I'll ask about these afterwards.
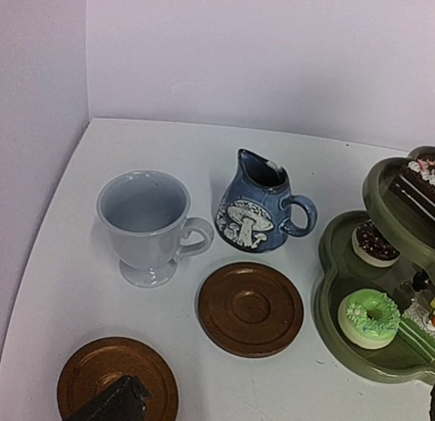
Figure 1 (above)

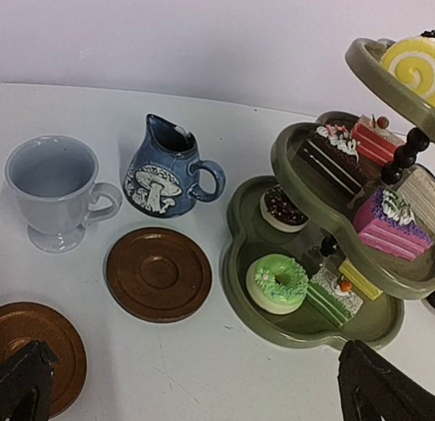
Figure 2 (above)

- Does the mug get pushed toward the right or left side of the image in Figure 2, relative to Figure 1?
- Left
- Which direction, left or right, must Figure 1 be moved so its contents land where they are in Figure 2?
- Left
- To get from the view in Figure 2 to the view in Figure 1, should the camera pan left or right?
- Left
